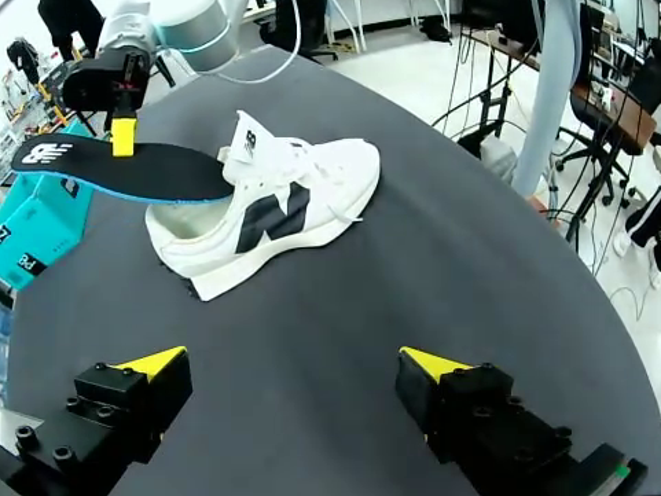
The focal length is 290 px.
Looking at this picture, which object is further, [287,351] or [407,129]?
[407,129]

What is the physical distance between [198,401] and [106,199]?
509 millimetres

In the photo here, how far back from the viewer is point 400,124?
0.451 metres

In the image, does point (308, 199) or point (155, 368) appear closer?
point (155, 368)

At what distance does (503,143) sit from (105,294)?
136.0 centimetres

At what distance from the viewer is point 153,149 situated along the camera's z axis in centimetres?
24.9

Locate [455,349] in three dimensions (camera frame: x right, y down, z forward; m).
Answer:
(0.121, 0.096, 0.247)

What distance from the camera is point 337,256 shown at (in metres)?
0.326

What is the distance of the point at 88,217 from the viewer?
1.555ft

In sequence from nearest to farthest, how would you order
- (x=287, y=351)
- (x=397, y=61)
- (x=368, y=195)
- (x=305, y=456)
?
(x=305, y=456), (x=287, y=351), (x=368, y=195), (x=397, y=61)

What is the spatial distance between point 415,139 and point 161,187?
368 mm

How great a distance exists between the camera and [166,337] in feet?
0.970

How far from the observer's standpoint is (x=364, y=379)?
0.809 feet

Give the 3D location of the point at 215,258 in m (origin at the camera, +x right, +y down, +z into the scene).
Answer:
(-0.118, 0.012, 0.283)

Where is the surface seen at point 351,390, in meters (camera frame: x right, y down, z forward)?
(0.022, 0.130, 0.242)

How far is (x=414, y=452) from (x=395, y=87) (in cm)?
235.4

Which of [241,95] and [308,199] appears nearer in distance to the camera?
[308,199]

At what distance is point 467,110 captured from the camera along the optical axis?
66.56 inches

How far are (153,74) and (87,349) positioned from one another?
3283 mm

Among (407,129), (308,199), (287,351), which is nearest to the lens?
(287,351)

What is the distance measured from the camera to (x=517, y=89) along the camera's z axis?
1.858 meters

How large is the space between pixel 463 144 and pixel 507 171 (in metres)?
0.318

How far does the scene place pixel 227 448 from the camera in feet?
0.719
